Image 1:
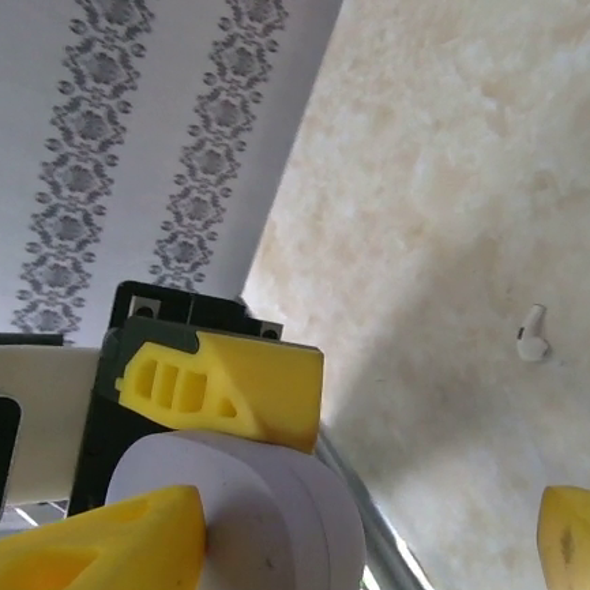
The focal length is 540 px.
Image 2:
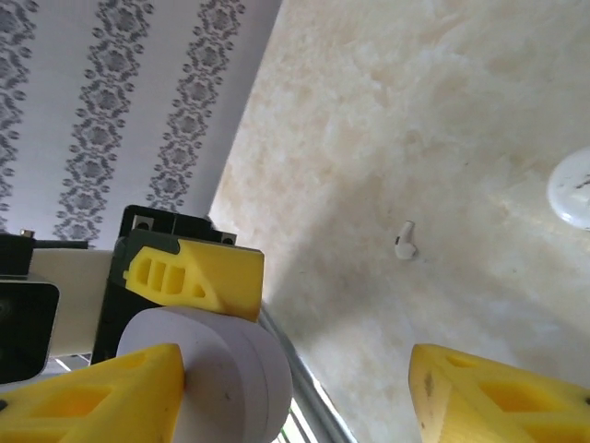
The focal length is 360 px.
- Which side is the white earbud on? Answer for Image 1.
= right
